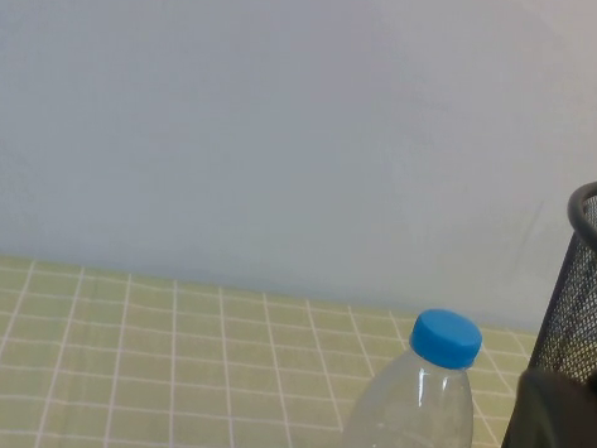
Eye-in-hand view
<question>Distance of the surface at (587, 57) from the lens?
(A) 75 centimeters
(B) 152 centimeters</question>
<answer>A</answer>
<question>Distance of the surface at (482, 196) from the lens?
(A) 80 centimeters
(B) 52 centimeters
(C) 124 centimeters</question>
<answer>A</answer>
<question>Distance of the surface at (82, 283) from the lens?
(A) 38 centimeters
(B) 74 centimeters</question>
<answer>B</answer>
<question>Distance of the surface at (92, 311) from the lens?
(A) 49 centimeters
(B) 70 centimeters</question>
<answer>B</answer>
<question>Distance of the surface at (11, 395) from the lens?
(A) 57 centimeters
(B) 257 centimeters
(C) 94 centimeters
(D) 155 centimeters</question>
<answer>A</answer>
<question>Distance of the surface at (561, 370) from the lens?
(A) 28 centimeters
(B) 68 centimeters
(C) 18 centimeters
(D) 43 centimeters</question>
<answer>D</answer>
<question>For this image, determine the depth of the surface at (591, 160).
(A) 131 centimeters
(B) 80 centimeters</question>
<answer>B</answer>
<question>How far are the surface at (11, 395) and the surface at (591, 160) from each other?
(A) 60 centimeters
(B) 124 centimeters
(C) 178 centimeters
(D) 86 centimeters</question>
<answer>A</answer>
